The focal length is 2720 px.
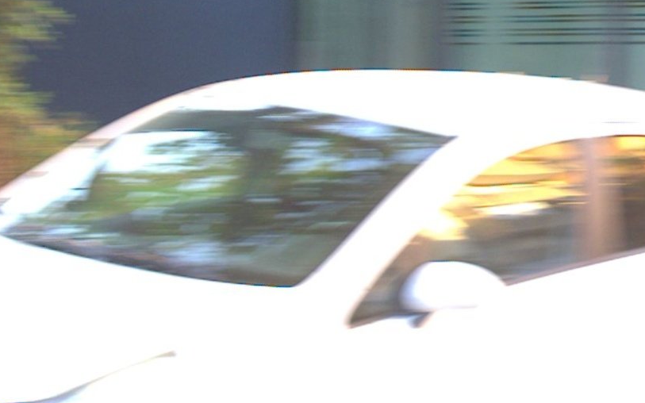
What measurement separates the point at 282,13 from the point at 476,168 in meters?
16.4

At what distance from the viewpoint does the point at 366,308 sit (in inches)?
299

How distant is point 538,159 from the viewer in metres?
8.27

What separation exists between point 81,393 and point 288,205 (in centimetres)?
225

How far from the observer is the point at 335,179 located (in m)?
7.99

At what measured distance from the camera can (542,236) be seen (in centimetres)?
848

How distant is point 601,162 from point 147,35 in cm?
1711

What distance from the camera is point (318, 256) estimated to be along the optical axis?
7756mm

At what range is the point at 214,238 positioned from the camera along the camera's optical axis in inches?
334

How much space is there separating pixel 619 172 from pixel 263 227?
1.28m

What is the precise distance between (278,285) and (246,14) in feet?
56.4

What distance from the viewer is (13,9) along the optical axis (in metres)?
14.3

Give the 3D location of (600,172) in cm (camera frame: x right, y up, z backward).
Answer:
(87, 9, -848)

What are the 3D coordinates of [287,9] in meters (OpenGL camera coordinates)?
(-0.32, 1.71, -24.37)

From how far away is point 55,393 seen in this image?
7066 mm

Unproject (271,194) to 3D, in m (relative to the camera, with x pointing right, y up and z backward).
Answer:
(-0.17, 0.02, -9.24)

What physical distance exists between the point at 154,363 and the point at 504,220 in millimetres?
1803

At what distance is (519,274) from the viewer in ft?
27.4
